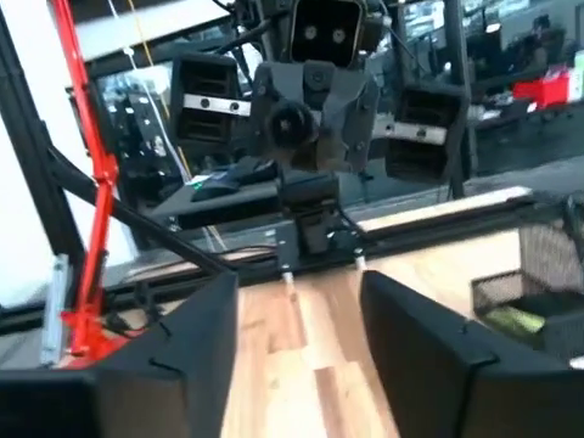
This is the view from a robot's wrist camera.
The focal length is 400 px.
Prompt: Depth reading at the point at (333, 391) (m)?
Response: 0.34

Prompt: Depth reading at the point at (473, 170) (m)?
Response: 3.62

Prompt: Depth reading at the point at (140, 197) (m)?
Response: 3.51

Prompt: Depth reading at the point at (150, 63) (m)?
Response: 3.21

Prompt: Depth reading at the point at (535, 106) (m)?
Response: 2.22

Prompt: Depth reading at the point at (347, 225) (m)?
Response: 0.63

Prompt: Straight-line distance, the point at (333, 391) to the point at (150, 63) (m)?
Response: 3.43

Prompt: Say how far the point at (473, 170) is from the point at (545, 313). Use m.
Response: 3.57

